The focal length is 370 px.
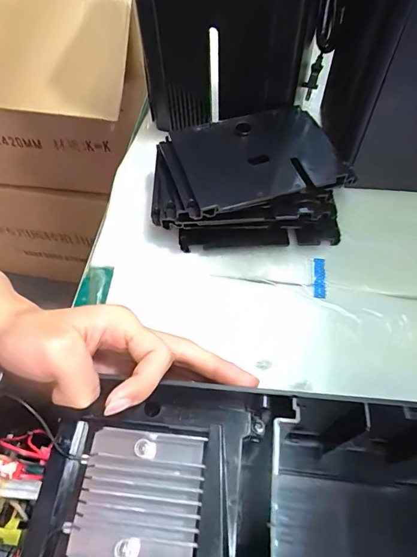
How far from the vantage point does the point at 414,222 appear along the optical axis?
17.27 inches

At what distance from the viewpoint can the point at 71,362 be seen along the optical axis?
0.20m

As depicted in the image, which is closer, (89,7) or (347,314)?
(347,314)

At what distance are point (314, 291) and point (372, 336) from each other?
7.3 centimetres

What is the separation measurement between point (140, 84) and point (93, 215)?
36.8 cm

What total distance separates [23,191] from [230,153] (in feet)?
2.33

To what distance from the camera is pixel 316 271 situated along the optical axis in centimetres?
40.7

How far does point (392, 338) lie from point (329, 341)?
0.06 m

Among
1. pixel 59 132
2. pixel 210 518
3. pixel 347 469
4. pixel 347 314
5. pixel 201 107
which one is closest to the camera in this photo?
pixel 210 518

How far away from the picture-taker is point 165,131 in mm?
543

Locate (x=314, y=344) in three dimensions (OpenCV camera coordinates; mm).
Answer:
(118, 74, 415)

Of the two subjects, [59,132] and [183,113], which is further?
[59,132]

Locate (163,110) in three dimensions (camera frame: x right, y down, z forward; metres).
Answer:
(-0.063, -0.234, 0.520)

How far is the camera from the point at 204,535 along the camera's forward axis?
7.53 inches

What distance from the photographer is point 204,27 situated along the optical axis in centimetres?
41.1

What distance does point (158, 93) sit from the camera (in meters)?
0.51

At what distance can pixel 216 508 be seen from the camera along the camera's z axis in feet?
0.64

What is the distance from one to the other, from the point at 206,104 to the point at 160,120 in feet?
0.27

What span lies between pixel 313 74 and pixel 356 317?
348 mm

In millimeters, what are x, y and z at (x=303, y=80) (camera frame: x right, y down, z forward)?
(137, -285, 537)

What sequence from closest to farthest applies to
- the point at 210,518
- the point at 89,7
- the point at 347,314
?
the point at 210,518 → the point at 347,314 → the point at 89,7

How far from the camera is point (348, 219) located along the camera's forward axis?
44.9 centimetres

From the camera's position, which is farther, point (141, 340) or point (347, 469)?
point (347, 469)
